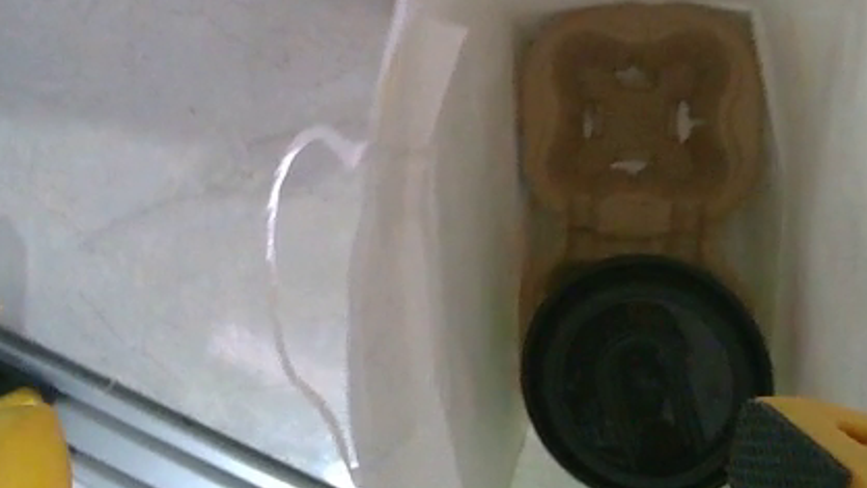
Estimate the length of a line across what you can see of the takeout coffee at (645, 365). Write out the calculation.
Physical size ≈ 8.7 cm
Edge pixels: (584, 483), (697, 268)
Apparent size = √((697 − 584)² + (483 − 268)²) = 243 px
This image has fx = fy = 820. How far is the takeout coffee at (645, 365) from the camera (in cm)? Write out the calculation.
Distance from the camera = focal length × physical size ÷ apparent size = 820 × 8.7 ÷ 243 = 29.4 cm
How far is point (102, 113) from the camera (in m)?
0.517
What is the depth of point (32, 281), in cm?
52.7
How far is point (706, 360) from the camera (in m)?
0.283
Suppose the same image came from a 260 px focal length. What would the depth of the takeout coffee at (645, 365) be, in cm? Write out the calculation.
Distance from the camera = focal length × physical size ÷ apparent size = 260 × 8.7 ÷ 243 = 9.3 cm
